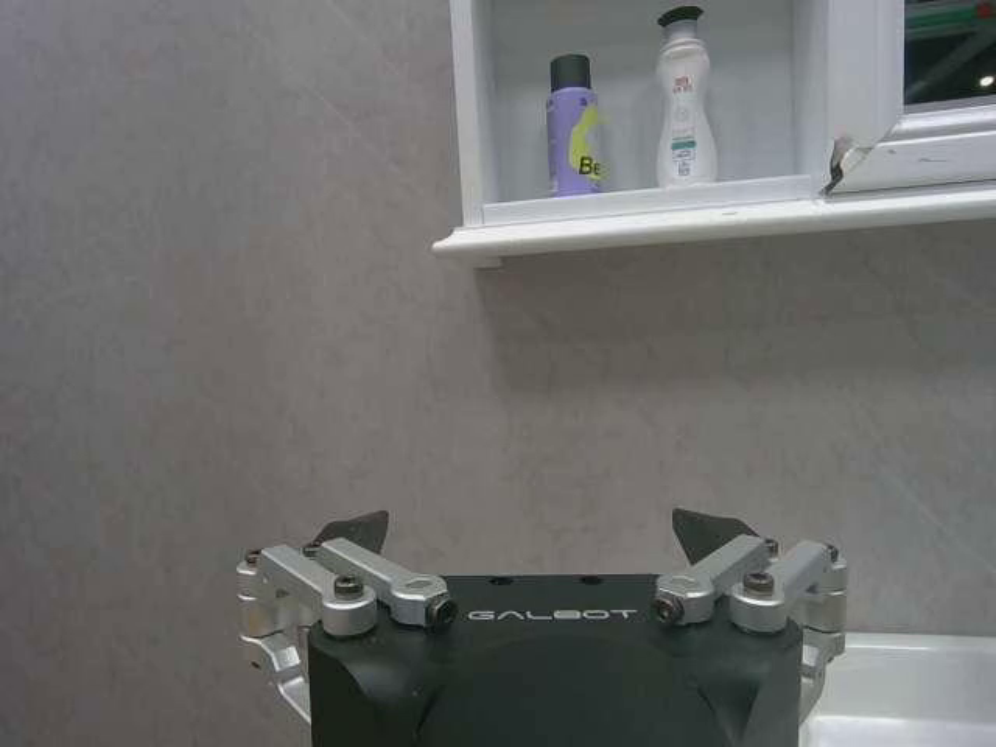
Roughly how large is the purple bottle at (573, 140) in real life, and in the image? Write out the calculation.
Actual span ≈ 11.1 cm
Edge pixels: (569, 55), (577, 193)
Span in pixels = √((577 - 569)² + (193 - 55)²) = 138 px
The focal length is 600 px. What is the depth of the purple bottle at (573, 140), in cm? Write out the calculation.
Distance from the camera = focal length · actual span / span in pixels = 600 · 11.1 / 138 = 48.3 cm
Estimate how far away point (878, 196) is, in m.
0.421
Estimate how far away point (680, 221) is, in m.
0.439
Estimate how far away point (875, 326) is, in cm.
52.2
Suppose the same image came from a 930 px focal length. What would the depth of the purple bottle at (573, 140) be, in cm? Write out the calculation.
Distance from the camera = focal length · actual span / span in pixels = 930 · 11.1 / 138 = 74.8 cm
